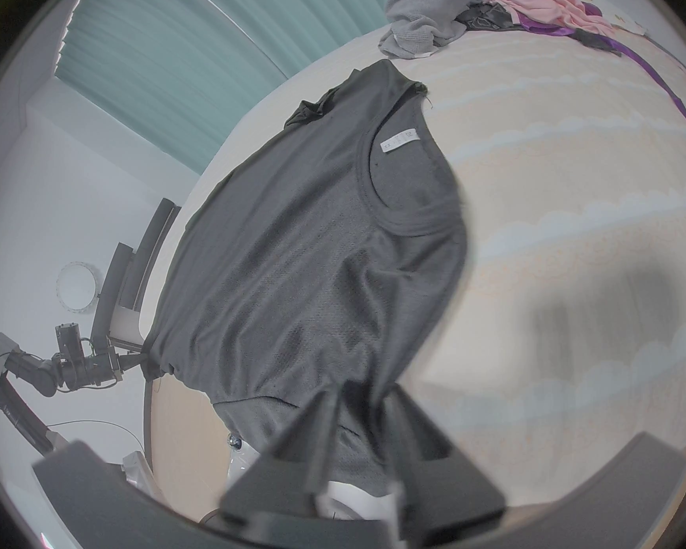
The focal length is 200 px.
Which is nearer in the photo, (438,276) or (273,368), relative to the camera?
(438,276)

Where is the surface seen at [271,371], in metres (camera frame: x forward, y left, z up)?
(0.158, 0.061, -0.081)

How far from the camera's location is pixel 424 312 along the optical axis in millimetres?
92

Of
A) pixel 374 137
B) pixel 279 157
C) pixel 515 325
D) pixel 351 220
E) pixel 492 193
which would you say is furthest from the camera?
pixel 279 157

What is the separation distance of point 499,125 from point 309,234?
0.168m

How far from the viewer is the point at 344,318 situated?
0.136 metres

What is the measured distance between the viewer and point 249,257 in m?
0.194

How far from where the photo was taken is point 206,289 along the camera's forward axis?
0.272 metres

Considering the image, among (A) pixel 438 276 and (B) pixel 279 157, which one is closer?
(A) pixel 438 276

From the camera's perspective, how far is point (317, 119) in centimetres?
25.3

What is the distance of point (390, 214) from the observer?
0.123 meters

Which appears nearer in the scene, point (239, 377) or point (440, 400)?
point (440, 400)

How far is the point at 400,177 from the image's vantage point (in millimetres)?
132

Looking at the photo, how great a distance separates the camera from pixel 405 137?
145mm

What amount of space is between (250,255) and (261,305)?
51 millimetres

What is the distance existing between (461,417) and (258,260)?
19.3 centimetres

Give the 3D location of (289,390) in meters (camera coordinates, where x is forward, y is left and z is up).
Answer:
(0.143, 0.042, -0.089)

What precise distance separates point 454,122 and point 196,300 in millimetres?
395

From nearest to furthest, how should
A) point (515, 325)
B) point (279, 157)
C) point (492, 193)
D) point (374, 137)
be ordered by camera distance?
1. point (515, 325)
2. point (492, 193)
3. point (374, 137)
4. point (279, 157)

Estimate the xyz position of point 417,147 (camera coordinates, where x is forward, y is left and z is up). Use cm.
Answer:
(13.4, -5.5, 9.6)

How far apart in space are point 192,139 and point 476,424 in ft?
8.658

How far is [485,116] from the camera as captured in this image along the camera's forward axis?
0.368 feet

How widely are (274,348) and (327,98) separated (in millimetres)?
331
